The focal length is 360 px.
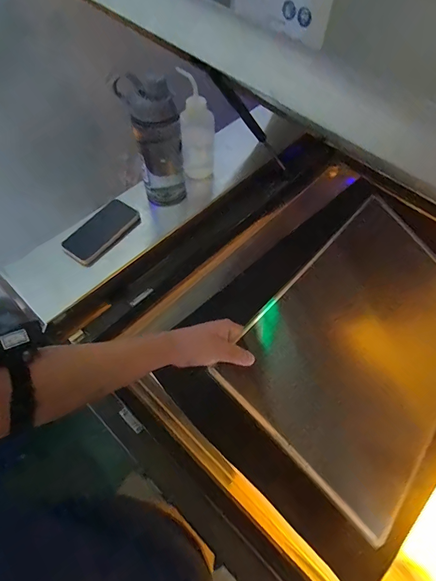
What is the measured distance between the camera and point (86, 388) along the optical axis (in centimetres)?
47.2

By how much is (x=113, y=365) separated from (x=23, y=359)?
108mm

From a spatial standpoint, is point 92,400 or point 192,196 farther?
point 192,196

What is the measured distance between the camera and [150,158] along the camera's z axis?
0.725 metres

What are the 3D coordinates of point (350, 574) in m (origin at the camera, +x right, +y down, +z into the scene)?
(0.186, 0.401, 0.513)

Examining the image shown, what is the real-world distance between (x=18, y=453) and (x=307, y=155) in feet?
2.825

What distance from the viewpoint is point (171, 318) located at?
720 mm

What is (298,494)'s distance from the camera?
56.7cm

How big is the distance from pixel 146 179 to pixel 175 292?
0.245 meters

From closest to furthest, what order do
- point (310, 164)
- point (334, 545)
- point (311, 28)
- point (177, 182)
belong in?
point (334, 545), point (311, 28), point (177, 182), point (310, 164)

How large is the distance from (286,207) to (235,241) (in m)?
0.160

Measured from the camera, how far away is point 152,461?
1.954 ft

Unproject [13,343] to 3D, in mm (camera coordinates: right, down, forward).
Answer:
(-231, 59, 411)

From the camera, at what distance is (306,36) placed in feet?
2.184

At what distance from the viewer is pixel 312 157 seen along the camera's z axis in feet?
3.035

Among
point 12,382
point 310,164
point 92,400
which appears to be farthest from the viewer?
point 310,164

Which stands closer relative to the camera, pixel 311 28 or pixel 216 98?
pixel 311 28

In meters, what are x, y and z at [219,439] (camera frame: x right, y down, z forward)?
(0.002, 0.240, 0.585)

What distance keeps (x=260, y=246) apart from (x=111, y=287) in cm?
32.5

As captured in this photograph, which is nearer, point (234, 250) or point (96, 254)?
point (96, 254)

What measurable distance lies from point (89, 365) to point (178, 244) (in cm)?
37.2

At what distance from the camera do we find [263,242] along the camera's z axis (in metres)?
0.805

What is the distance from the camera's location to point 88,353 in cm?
46.1
